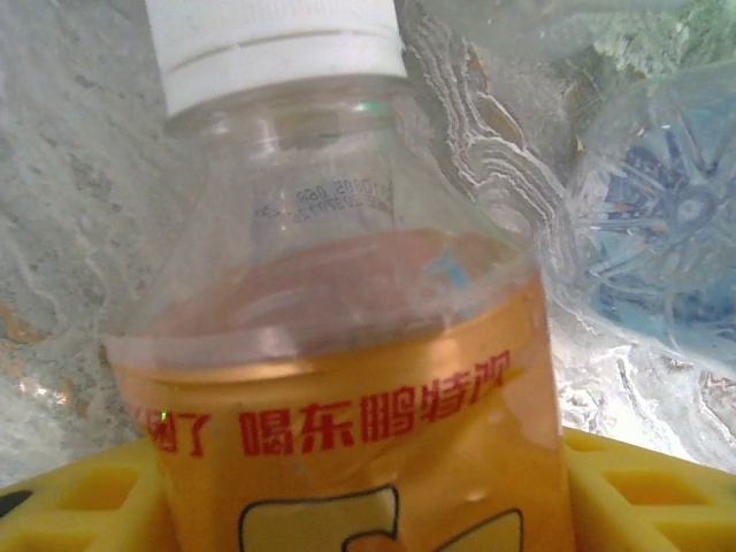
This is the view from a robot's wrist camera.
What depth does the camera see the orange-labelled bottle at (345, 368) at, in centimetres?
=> 5.2
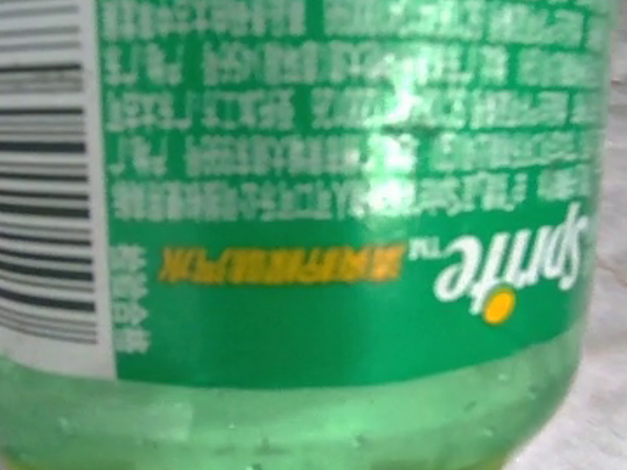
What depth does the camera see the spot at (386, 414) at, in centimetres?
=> 5.7
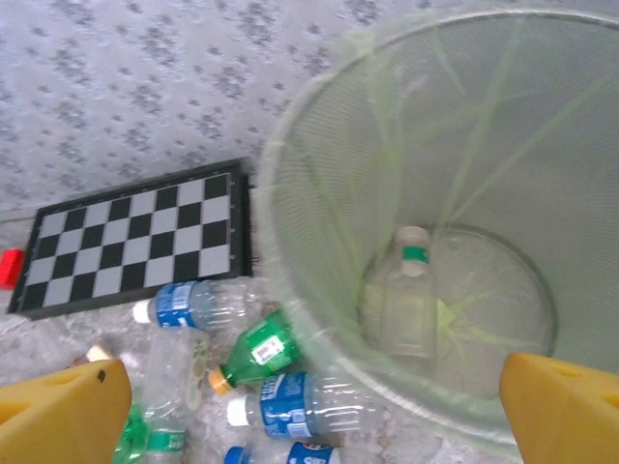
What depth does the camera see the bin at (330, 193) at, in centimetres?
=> 31.0
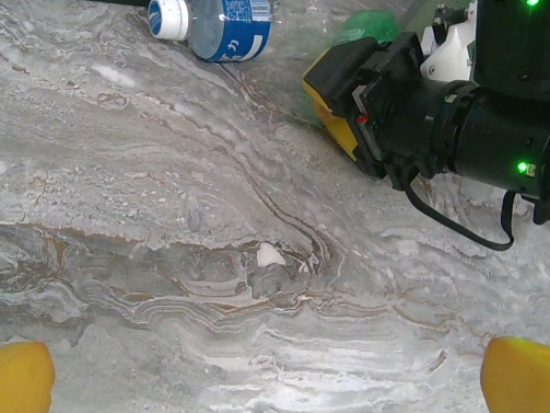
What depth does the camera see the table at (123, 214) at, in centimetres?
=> 26.7
